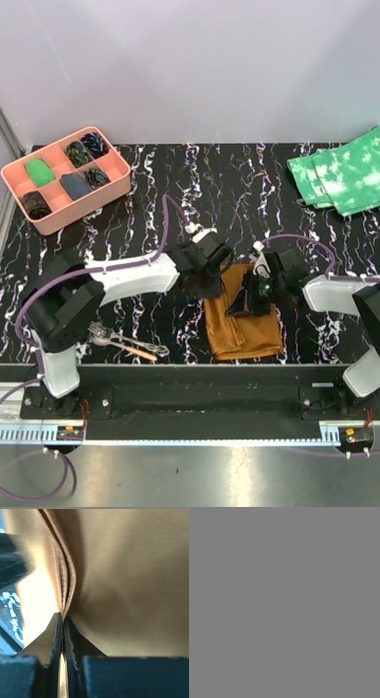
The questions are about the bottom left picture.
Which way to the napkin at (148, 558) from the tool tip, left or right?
Right, I think.
